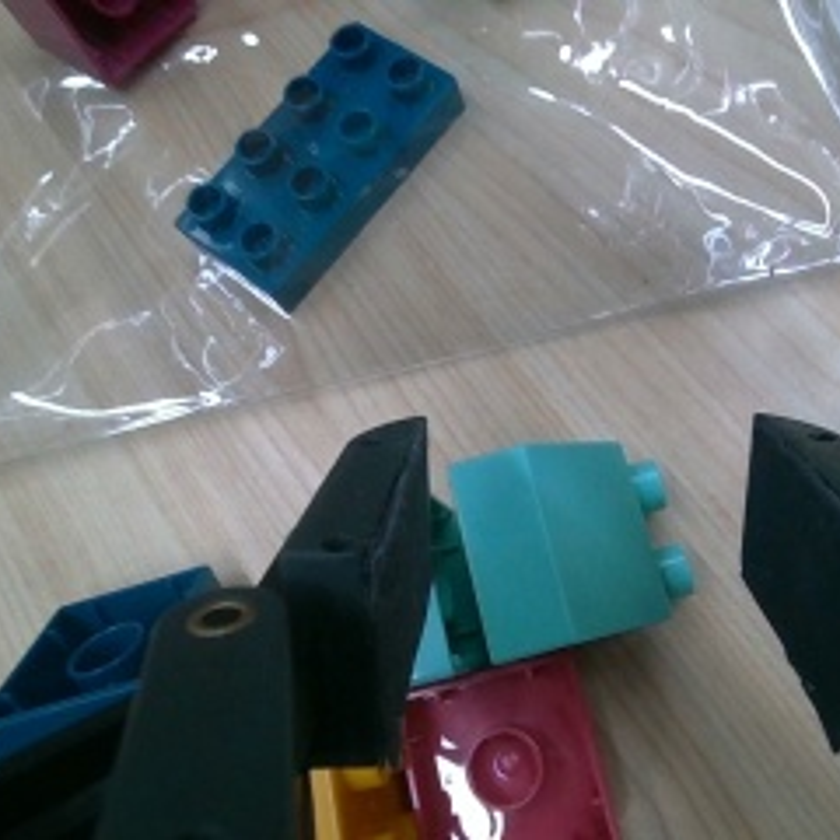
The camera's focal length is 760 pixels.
> After a left-right flip of the image, is the dark blue flat brick near (320, 159) to the right or left of the teal brick near (558, 540)?
right
> If this photo were rotated 180 degrees, which would then sit nearer the bottom edge, the teal brick near (558, 540) or the dark blue flat brick near (320, 159)?
the dark blue flat brick
> Were the teal brick near (558, 540) swapped with the dark blue flat brick near (320, 159), would the teal brick near (558, 540) move toward the left side of the frame?
yes
